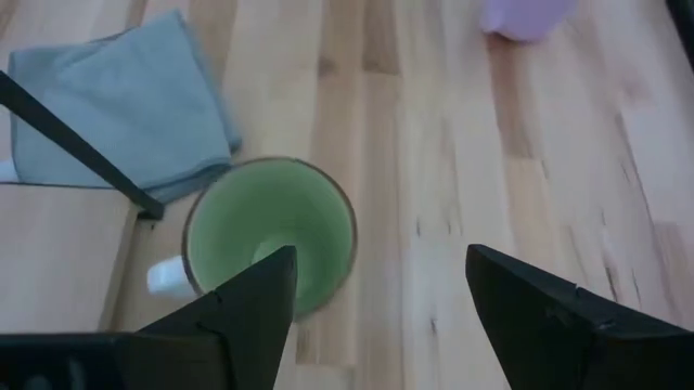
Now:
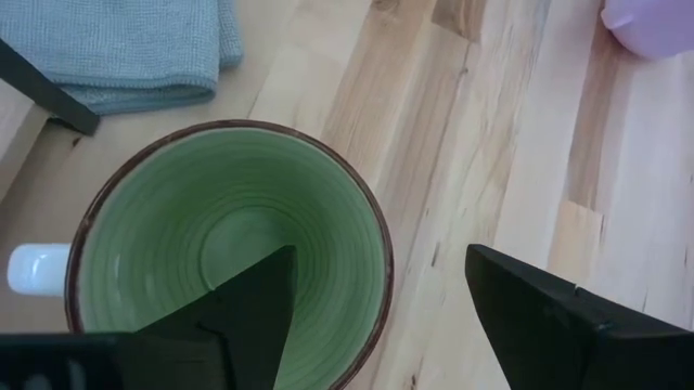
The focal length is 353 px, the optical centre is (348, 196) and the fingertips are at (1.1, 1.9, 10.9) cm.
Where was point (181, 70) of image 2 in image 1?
[207, 157]
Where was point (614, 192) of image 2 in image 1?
[544, 141]
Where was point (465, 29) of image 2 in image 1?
[388, 67]
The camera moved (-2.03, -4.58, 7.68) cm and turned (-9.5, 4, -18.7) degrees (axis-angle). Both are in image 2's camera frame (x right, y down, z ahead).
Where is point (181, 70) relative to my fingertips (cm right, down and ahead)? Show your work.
Match in image 1: (207, 157)
Lens distortion: small
With the camera's turn undone = (207, 157) rotated by (9.5, -4, 18.7) degrees = (203, 44)
Parallax in y = 44 - 70 = -26 px
Pixels from centre = 44 - 196 = -152 px
Depth = (focal length × move down - pixels from centre × move ahead) / parallax = (353 × (-4.58) - (-152) × 7.68) / (-26) = (-1616.74 - (-1167.36)) / (-26) = -449.38 / (-26) = 17.3 cm
Right of the camera = (x - centre x) × depth / focal length = (181 - 348) × 17.3 / 353 = -8.2 cm
Down from the camera = (y - centre y) × depth / focal length = (70 - 196) × 17.3 / 353 = -6.2 cm
From the fingertips = (right, down, depth) - fingertips = (-8.2, -6.2, 17.3) - (1.1, 1.9, 10.9) = (-9.3, -8.1, 6.4) cm
Between the fingers? no
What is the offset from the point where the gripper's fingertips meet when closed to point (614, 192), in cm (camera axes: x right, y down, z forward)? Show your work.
Match in image 1: (544, 141)
Lens distortion: small
With the camera's turn undone = (544, 141) rotated by (9.5, -4, 18.7) degrees = (534, 146)
Parallax in x = 534 - 614 = -80 px
Pixels from centre = 534 - 348 = 186 px
Depth = (focal length × move right - pixels from centre × move ahead) / parallax = (353 × (-2.03) - 186 × 7.68) / (-80) = (-716.59 - 1428.48) / (-80) = -2145.07 / (-80) = 26.8 cm
Right of the camera ≈ 20.4 cm
Down from the camera ≈ -0.3 cm
From the fingertips = (right, down, depth) - fingertips = (20.4, -0.3, 26.8) - (1.1, 1.9, 10.9) = (19.3, -2.2, 15.9) cm
Between the fingers? no
